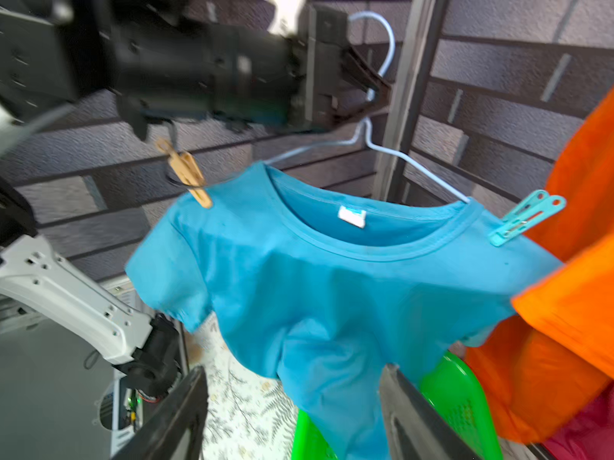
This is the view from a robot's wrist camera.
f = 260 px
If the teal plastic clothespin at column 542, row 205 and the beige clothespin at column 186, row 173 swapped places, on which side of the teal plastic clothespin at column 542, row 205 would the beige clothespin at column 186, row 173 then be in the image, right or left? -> right
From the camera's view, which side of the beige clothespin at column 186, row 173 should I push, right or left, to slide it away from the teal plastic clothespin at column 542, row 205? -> right
